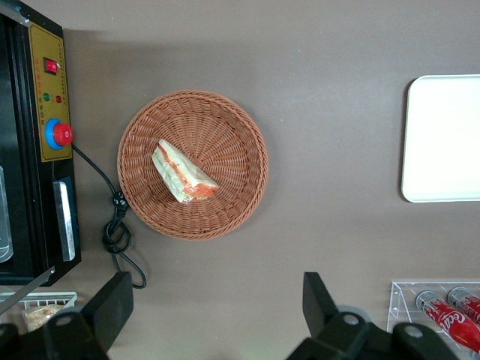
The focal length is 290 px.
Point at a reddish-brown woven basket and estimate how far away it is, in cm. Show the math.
Pixel: (205, 125)
Opposite edges: (118, 165), (267, 165)
Size in pixels = 267 − 118 = 149 px
Physical size ≈ 28.8 cm
Depth = focal length × physical size ÷ size in pixels = 290 × 28.8 ÷ 149 = 56.1 cm
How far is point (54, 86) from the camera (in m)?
0.529
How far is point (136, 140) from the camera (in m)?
0.573
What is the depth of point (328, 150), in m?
0.619
